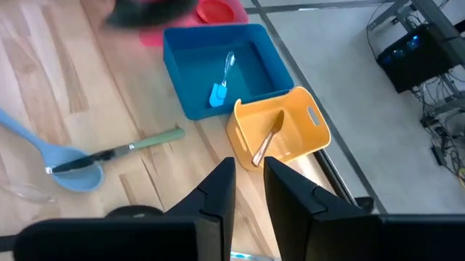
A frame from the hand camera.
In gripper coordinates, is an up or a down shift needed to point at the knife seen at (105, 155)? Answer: down
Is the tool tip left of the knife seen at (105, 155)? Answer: no
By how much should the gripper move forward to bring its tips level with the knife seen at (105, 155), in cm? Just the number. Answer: 24.2
